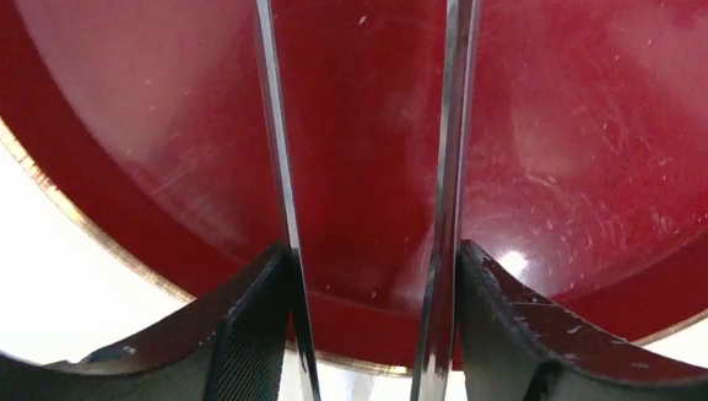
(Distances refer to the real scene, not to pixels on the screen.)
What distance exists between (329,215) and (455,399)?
79mm

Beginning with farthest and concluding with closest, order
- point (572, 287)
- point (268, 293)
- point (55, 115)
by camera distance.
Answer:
1. point (572, 287)
2. point (55, 115)
3. point (268, 293)

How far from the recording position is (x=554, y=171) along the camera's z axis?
168 mm

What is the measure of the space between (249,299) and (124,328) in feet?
0.301

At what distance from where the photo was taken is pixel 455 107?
16.3 cm

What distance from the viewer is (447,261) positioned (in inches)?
6.53

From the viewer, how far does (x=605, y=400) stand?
2.15 inches

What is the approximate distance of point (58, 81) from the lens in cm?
15.3

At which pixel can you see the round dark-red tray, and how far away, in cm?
[642, 75], 16.5 cm

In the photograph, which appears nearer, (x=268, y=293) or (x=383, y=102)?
(x=268, y=293)

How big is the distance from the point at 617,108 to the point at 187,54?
135 mm

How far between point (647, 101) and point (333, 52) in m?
0.102

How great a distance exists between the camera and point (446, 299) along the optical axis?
163 mm

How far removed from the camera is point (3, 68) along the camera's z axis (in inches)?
5.55

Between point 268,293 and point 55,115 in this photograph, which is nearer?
point 268,293

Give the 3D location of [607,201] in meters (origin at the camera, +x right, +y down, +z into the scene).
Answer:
(0.083, 0.000, 0.170)

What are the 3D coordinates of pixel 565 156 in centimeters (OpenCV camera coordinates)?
(6.8, -1.4, 16.7)

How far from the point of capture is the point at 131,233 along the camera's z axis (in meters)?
0.148
